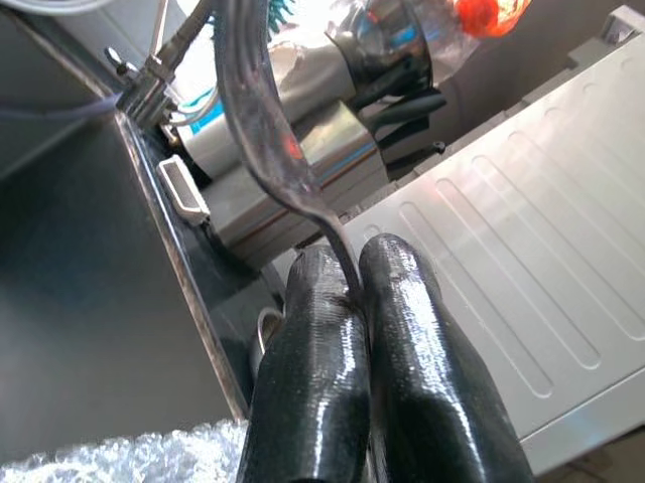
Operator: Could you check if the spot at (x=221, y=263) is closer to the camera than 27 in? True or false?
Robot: true
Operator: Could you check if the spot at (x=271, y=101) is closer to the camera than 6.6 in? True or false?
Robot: true
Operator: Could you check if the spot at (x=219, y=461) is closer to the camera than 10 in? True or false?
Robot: true
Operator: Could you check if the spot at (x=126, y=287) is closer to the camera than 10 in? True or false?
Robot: false
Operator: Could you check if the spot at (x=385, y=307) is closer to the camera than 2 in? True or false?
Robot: false
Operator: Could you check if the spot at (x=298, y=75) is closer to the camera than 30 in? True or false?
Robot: true
